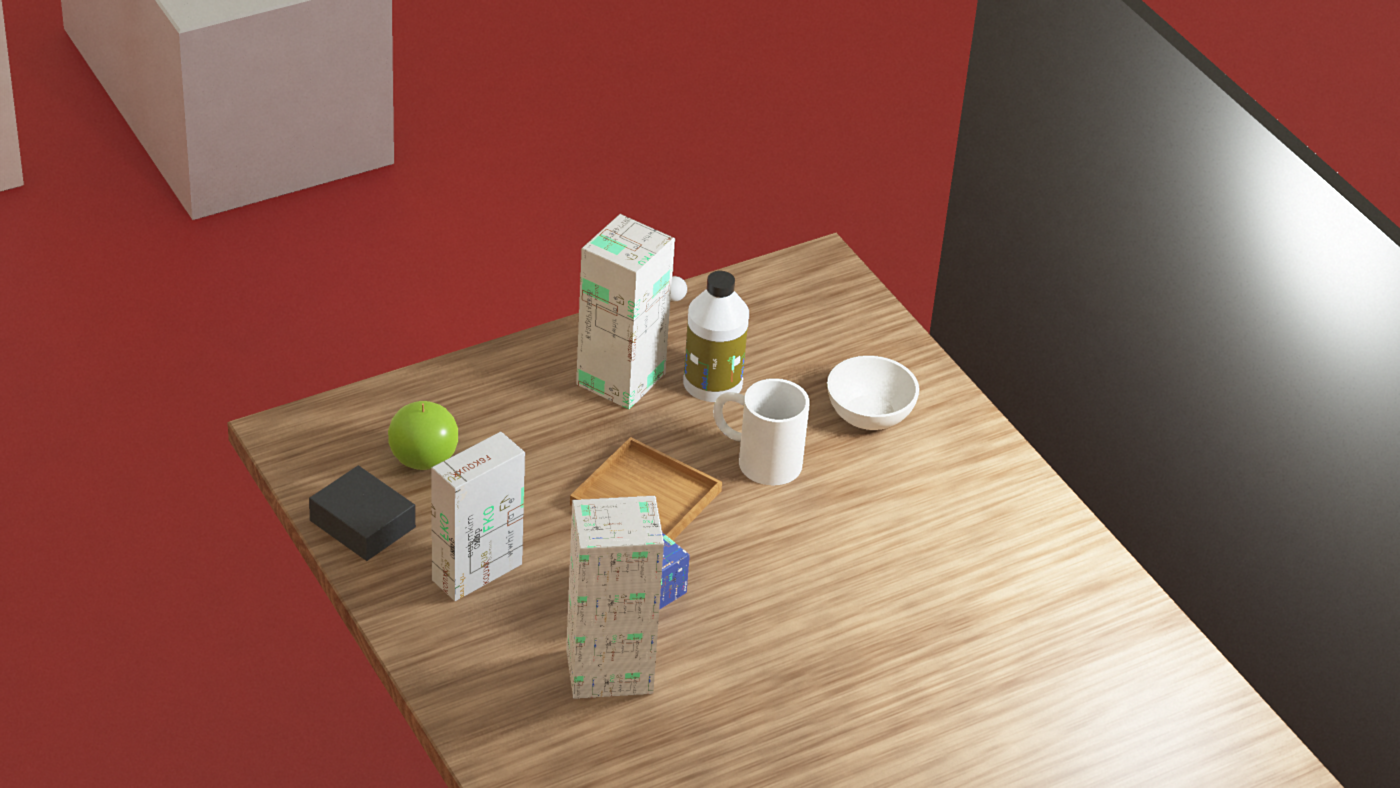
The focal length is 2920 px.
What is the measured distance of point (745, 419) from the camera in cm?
307.0

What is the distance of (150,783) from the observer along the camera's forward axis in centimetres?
389.6

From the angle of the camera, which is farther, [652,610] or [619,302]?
[619,302]

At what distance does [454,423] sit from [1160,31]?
841 mm

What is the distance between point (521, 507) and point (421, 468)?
0.578 ft

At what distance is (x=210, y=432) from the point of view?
4.413 m

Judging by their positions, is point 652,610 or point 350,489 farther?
point 350,489

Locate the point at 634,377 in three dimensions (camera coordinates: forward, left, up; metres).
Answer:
(3.155, 0.071, 0.018)

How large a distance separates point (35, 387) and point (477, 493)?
5.856 ft

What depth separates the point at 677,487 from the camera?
3.087 meters

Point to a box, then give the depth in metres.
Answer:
(624, 310), 3.093 metres

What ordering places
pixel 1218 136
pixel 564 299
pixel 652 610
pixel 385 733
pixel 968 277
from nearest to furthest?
pixel 652 610 → pixel 1218 136 → pixel 968 277 → pixel 385 733 → pixel 564 299

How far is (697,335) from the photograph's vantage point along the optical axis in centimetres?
314.3

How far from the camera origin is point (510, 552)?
9.730 ft

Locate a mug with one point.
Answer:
[769,430]

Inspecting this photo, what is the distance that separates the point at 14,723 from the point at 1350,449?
1921mm

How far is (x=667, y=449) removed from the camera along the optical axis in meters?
3.134

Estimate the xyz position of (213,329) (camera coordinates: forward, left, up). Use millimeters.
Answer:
(4590, 764, 101)

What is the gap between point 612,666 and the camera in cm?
283.4
